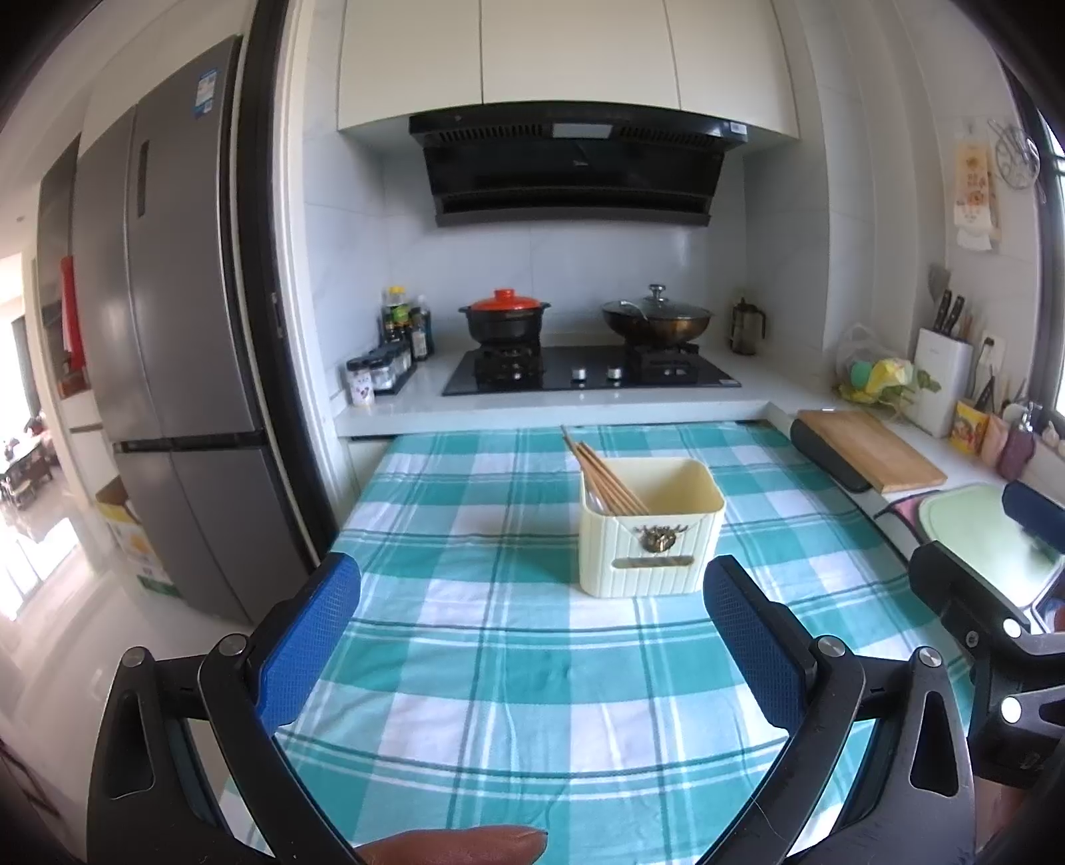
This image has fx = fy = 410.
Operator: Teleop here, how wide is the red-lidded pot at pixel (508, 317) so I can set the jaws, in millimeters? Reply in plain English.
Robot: The red-lidded pot at pixel (508, 317) measures 206 millimeters across.
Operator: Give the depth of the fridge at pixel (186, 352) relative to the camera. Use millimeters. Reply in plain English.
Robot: Measured from the camera, the fridge at pixel (186, 352) is 747 millimeters away.
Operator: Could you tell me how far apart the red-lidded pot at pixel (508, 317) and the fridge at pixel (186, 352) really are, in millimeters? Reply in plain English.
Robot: Measured in 3D, the distance from the red-lidded pot at pixel (508, 317) to the fridge at pixel (186, 352) is 862 millimeters.
